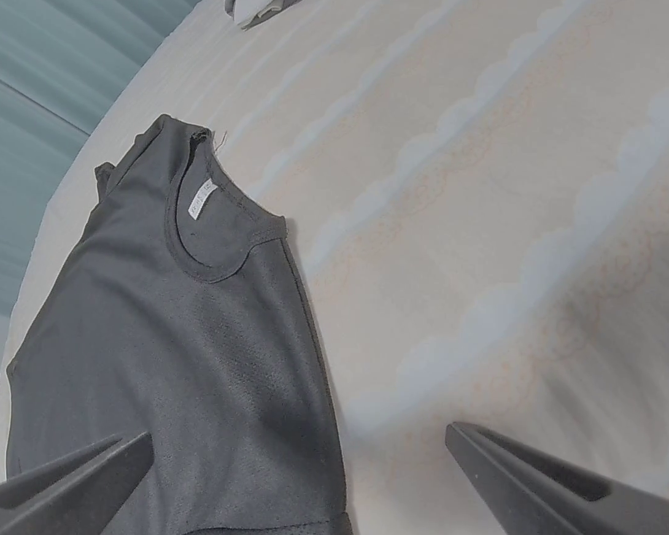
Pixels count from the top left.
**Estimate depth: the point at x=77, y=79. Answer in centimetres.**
Depth: 102.4 centimetres.

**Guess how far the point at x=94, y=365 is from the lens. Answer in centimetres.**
Around 23.0 centimetres.

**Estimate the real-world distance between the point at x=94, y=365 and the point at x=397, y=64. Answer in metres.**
~0.339 metres

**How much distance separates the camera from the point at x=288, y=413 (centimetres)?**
Roughly 12.3 centimetres.

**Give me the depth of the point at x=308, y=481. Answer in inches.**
Around 4.2 inches.

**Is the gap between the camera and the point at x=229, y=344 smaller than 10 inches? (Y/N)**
Y

